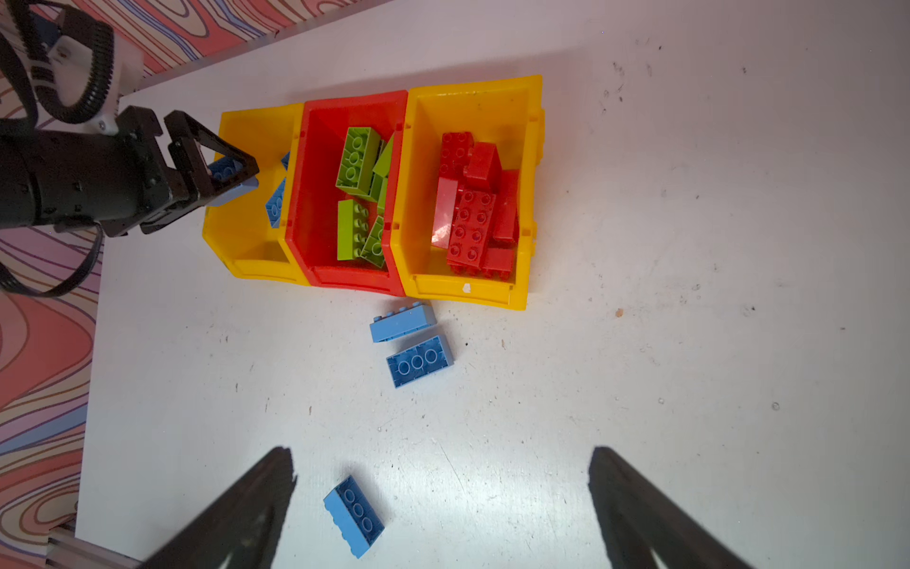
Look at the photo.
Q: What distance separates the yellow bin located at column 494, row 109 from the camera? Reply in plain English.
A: Depth: 0.292 metres.
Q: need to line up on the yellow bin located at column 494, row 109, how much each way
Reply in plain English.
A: Adjust 0.056 metres to the right and 0.089 metres up.
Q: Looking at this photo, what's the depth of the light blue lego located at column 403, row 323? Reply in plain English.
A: Roughly 0.327 metres.
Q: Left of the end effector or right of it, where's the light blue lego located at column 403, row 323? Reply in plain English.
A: Left, I think.
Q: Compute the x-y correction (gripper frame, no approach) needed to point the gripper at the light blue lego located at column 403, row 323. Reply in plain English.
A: Aligning the claw with the light blue lego located at column 403, row 323 in gripper coordinates takes 0.032 metres to the left and 0.094 metres down.
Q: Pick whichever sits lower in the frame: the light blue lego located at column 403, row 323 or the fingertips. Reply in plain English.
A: In the frame, the fingertips appear lower than the light blue lego located at column 403, row 323.
